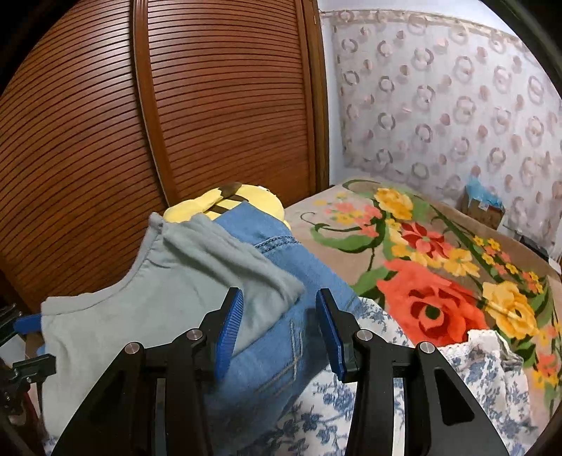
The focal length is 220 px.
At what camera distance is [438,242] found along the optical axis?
2.319 ft

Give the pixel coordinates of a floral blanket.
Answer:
(439, 263)

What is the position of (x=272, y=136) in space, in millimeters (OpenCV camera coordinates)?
(-19, -433, 829)

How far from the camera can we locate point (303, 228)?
81.2 centimetres

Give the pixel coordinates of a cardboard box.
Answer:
(481, 207)

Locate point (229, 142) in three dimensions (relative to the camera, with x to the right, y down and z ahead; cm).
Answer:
(-16.3, -35.4, 71.0)

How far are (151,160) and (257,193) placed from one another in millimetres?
350

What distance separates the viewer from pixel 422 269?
0.609m

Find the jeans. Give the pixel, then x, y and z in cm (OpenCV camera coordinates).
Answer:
(281, 343), at (0.2, 5.6, 11.6)

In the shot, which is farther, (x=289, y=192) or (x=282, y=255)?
(x=289, y=192)

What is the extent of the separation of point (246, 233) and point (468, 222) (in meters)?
1.139

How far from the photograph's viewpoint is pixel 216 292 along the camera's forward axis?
0.149 metres

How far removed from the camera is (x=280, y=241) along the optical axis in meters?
0.182

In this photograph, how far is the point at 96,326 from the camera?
12.6 centimetres

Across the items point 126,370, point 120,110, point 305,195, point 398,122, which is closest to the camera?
point 126,370

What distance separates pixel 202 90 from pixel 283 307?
70.9 cm

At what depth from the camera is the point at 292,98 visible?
811 millimetres

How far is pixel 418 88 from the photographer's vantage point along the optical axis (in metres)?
1.095

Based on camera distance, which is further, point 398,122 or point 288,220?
point 398,122

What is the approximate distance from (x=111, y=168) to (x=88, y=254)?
0.876 feet
